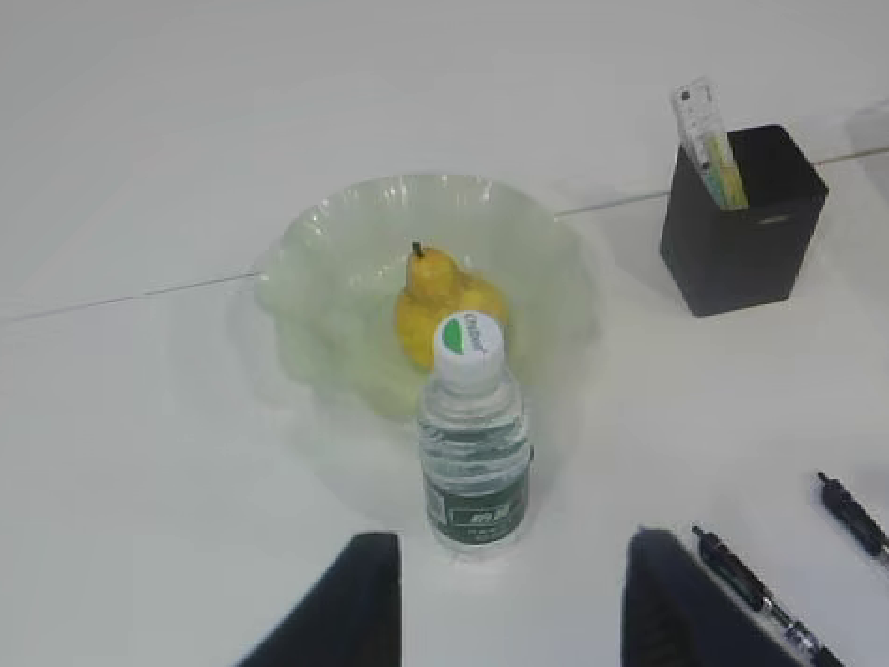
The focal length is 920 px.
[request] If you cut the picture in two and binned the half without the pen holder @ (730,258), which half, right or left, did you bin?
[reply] Left
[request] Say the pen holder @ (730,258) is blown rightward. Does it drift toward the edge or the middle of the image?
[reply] The edge
